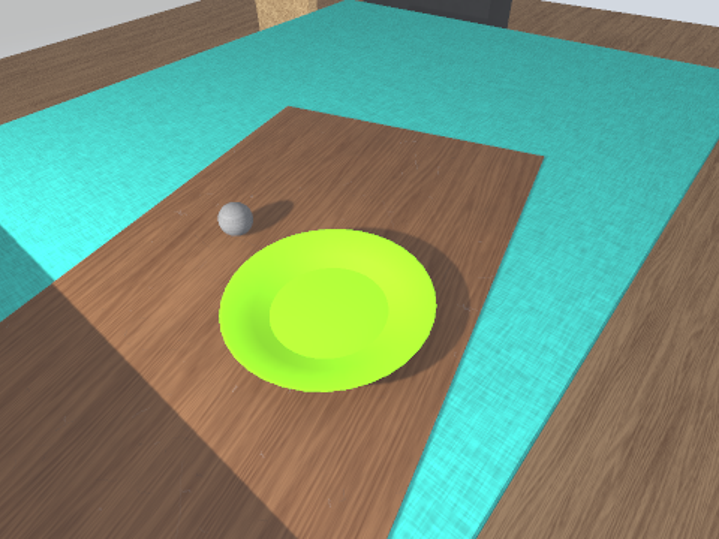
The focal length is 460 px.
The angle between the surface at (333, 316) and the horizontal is 0 deg.
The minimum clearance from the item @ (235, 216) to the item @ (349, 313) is 0.05 m.
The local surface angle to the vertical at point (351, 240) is 66 deg.
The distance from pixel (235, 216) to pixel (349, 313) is 0.18 m.
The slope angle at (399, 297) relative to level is 22 deg.
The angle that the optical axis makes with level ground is 44 deg.
